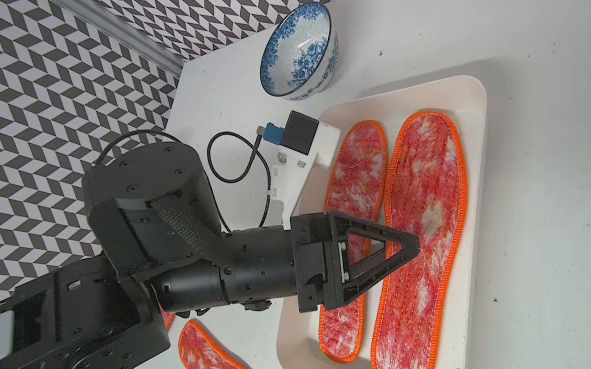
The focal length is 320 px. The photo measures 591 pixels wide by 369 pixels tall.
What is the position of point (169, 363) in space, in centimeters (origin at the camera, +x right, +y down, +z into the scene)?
(-19.5, 26.2, 49.9)

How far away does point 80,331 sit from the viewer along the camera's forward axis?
199mm

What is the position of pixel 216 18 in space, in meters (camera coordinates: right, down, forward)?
(-0.138, -0.278, 0.614)

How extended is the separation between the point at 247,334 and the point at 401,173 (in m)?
0.270

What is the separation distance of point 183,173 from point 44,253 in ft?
1.945

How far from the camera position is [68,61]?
0.660 metres

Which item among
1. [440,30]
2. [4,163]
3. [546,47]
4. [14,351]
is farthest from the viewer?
[4,163]

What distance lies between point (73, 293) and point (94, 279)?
0.046 feet

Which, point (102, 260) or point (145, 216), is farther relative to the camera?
point (102, 260)

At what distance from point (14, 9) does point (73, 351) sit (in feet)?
2.121

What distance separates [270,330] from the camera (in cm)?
38.4

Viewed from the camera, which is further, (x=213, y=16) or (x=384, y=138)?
(x=213, y=16)

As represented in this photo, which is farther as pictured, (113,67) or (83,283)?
(113,67)

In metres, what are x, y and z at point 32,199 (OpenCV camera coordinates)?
(-0.475, 0.029, 0.617)

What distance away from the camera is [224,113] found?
0.594 metres

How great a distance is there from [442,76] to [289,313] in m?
0.285

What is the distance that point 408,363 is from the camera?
257 millimetres

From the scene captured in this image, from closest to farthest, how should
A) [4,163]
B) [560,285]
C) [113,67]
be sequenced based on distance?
[560,285] < [4,163] < [113,67]

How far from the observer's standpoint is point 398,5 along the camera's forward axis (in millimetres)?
402

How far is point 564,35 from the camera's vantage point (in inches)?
10.57

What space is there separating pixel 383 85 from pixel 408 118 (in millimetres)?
70

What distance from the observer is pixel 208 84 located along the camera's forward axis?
26.16 inches

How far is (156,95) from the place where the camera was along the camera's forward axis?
783 mm
